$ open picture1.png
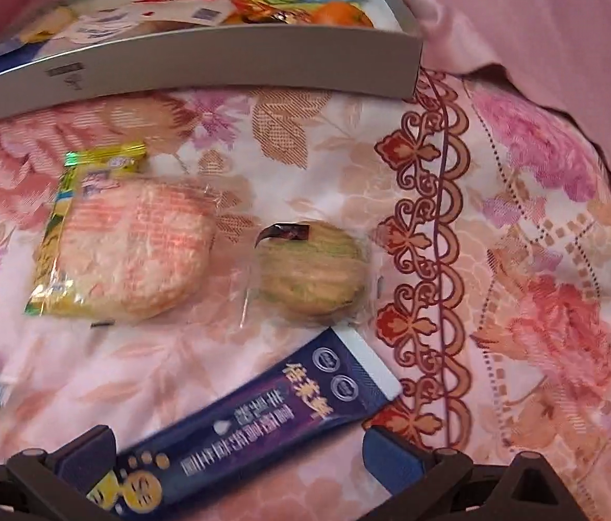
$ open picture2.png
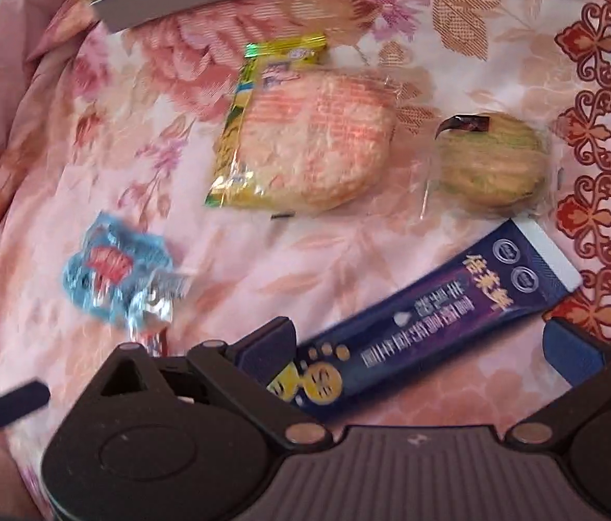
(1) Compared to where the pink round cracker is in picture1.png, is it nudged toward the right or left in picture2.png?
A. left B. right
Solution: B.
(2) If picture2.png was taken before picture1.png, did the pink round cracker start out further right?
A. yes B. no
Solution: A.
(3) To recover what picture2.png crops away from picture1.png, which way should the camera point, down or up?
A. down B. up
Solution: B.
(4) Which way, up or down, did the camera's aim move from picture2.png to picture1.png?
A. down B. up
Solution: B.
